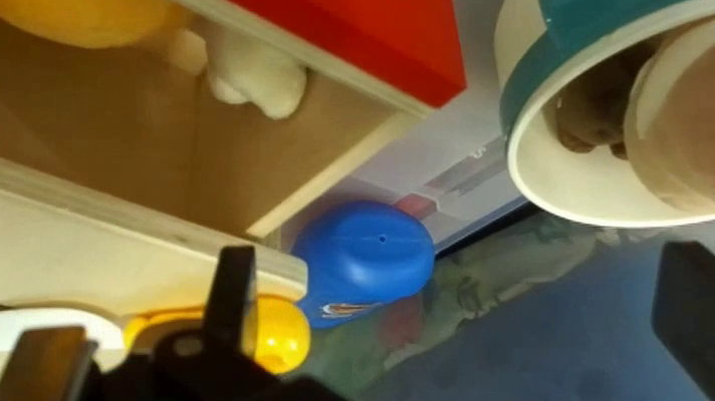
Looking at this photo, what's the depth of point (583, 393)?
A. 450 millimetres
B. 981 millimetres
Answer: A. 450 millimetres
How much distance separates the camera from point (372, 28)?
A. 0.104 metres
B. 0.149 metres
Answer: B. 0.149 metres
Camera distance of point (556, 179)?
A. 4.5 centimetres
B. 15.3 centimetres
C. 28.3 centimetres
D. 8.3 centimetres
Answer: C. 28.3 centimetres
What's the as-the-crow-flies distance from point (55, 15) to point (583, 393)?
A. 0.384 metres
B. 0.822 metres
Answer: A. 0.384 metres
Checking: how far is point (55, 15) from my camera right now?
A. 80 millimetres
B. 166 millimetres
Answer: B. 166 millimetres
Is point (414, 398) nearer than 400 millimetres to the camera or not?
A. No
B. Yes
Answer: A. No
